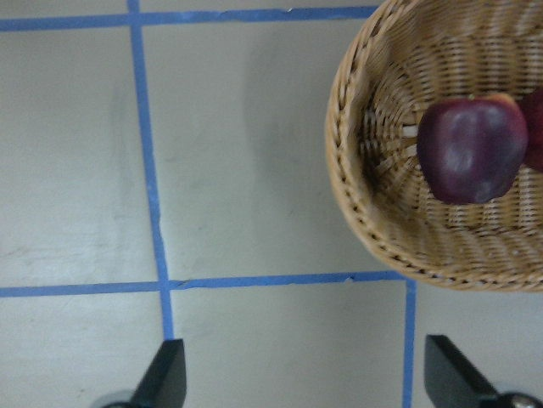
horizontal and vertical end effector correction for the red apple seen at [530, 105] (metres) = right: 0.187 / up: 0.119
the red apple seen at [530, 105] along-axis distance ahead of gripper (metres) = 0.160
